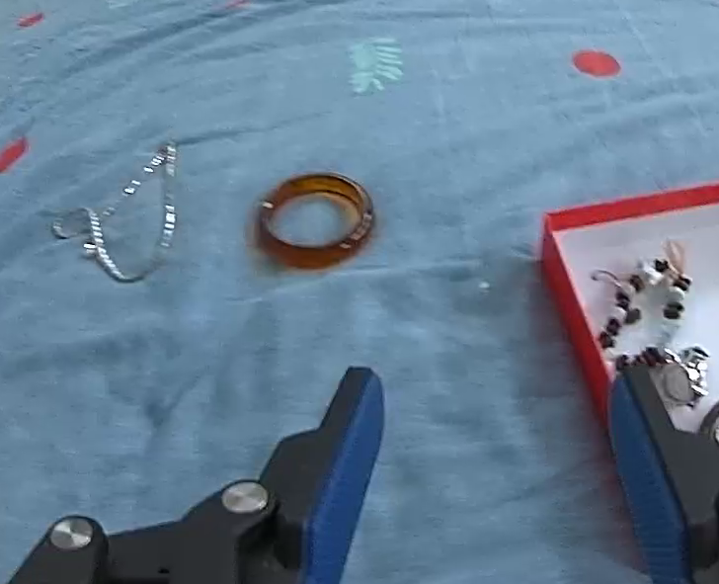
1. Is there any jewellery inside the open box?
Yes, there is a beaded piece of jewellery in the box.
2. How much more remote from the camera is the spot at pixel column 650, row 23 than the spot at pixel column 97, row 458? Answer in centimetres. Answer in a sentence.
It's 25.2 centimetres farther away.
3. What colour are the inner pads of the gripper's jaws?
The inner pads of the jaws are blue.
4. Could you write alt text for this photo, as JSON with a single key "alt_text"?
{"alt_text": "A gripper's two jaws over a blue patterned cloth, with a silvery chain, an amber-brown bangle and a red-edged box holding jewellery."}
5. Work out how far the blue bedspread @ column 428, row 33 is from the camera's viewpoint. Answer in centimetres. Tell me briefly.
Around 55.6 centimetres.
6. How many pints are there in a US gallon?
There are 8 US pints in a US gallon.
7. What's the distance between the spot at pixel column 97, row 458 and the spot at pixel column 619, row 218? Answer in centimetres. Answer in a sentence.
It's about 32.8 centimetres.
